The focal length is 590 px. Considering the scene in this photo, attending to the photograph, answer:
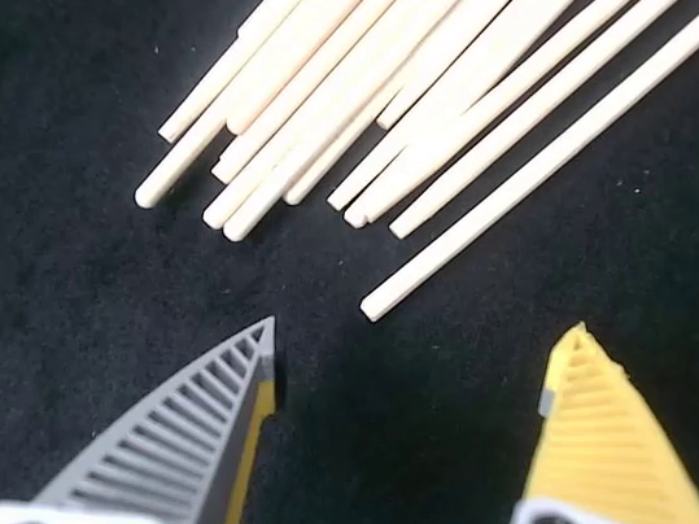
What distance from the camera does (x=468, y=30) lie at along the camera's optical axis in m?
0.148

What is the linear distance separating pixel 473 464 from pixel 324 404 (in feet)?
0.122

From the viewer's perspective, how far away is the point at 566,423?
105 millimetres

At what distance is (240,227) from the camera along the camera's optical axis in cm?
14.8

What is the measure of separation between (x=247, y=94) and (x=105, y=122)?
0.147 feet

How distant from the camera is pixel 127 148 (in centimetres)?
16.2

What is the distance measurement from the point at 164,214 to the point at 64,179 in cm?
3.3

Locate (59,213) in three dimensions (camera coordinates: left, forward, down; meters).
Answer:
(0.082, 0.161, -0.014)

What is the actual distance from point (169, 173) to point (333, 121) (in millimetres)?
45

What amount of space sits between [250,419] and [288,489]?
0.045m

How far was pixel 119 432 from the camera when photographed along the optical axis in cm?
9.4

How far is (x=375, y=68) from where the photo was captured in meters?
0.148

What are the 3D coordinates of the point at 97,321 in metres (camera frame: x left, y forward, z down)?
(0.068, 0.156, 0.016)

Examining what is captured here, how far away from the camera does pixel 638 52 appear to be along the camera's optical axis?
0.484 ft

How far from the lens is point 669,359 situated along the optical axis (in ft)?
0.455

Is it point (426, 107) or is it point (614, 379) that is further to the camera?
point (426, 107)

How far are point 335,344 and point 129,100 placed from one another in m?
0.091

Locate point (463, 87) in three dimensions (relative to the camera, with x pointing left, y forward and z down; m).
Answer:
(-0.028, 0.147, -0.043)

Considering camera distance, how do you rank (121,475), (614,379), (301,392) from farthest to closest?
(301,392)
(614,379)
(121,475)

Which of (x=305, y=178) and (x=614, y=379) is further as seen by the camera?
(x=305, y=178)

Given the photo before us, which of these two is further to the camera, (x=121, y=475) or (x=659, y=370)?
(x=659, y=370)

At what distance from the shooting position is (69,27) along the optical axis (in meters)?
0.169

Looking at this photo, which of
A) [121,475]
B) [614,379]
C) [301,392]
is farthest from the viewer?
[301,392]
